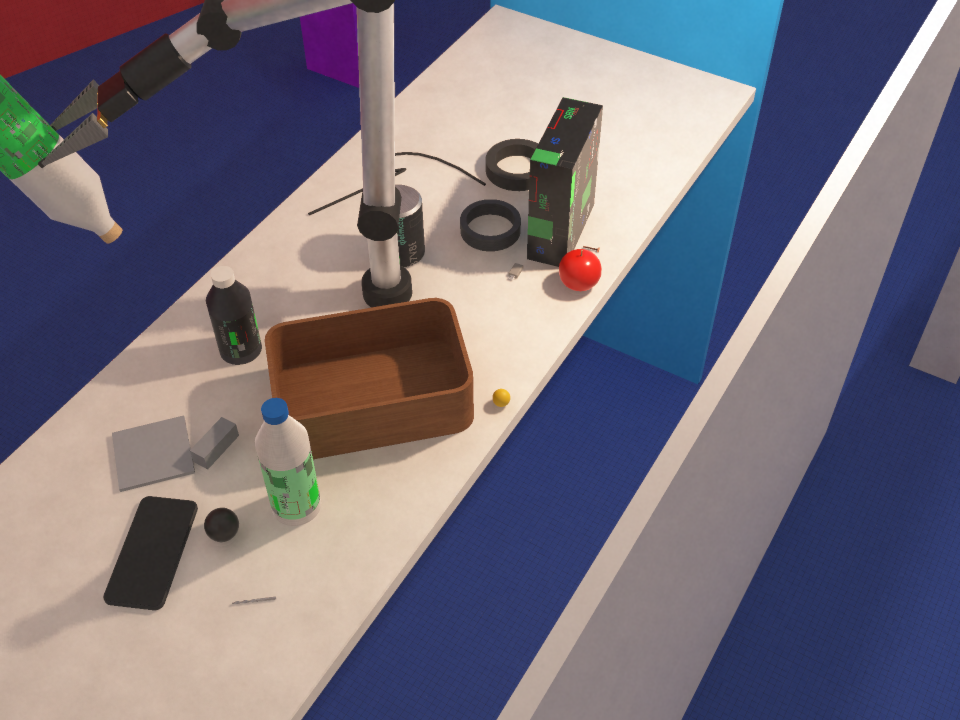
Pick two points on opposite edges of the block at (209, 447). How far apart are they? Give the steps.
True size: about 7.1 cm
Edge pixels: (196, 462), (232, 423)
Size in pixels = sqrt((232 - 196)^2 + (462 - 423)^2) = 53 px
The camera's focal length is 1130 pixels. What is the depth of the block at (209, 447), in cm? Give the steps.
Distance from the camera = focal length * true size / size in pixels = 1130 * 7.1 / 53 = 151.4 cm
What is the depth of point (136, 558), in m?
1.392
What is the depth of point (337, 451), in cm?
149.8
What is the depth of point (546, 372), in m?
1.598
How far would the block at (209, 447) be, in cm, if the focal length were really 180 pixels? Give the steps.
Distance from the camera = focal length * true size / size in pixels = 180 * 7.1 / 53 = 24.1 cm
